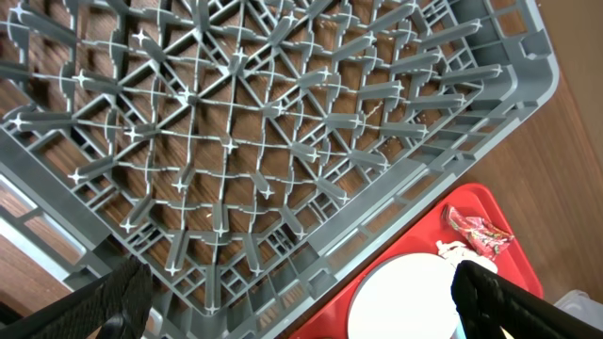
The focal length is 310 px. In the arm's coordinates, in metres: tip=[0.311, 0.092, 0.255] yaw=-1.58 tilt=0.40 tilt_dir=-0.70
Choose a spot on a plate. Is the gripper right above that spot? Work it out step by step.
Plate: at (405, 301)
Where the gripper would land: (239, 165)
Gap right in the picture ≈ 0.231 m
Gap up in the picture ≈ -0.206 m
Picture right, in the arm's axes = (cos(yaw), sin(yaw)) = (cos(-1.58), sin(-1.58)) = (-0.009, -1.000)
Picture up, in the arm's axes = (-sin(yaw), cos(yaw)) = (1.000, -0.009)
Move = gap right · picture right + gap up · picture up = 0.231 · (-0.009, -1.000) + (-0.206) · (1.000, -0.009) = (-0.208, -0.229) m
Target = tip + move = (0.311, 0.092) + (-0.208, -0.229) = (0.103, -0.137) m
Distance to move = √((-0.208)² + (-0.229)²) = 0.309 m
Lined up (within 0.02 m)? 0.309 ≥ 0.02, so no
